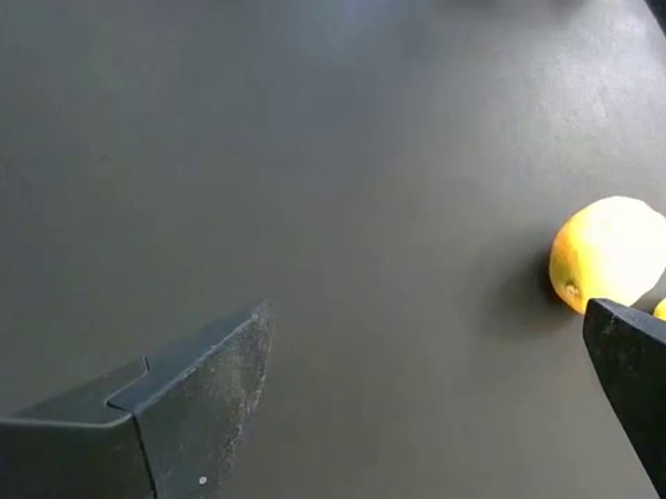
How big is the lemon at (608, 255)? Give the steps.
Physical span ≈ 6.5 cm
Edges: (564, 300), (653, 211)
Apparent span = √((653 - 564)² + (300 - 211)²) = 126 px
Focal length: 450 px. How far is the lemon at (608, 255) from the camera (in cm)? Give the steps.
Depth = focal length · physical span / apparent span = 450 · 6.5 / 126 = 23.2 cm
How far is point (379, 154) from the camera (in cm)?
25.9
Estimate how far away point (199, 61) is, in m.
0.245
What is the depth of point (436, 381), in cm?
21.9
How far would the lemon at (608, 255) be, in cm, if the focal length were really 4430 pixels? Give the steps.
Depth = focal length · physical span / apparent span = 4430 · 6.5 / 126 = 228.5 cm
